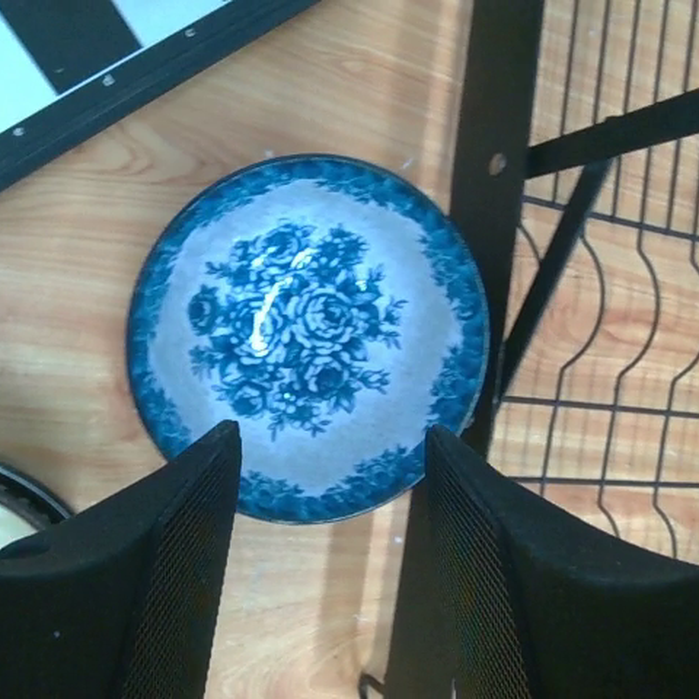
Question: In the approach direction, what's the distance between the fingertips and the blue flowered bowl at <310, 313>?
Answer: 89 millimetres

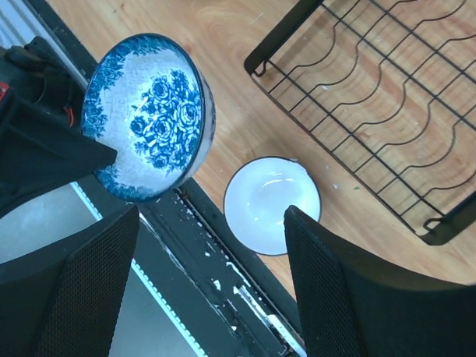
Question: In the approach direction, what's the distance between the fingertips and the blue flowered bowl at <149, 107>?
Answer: 137 millimetres

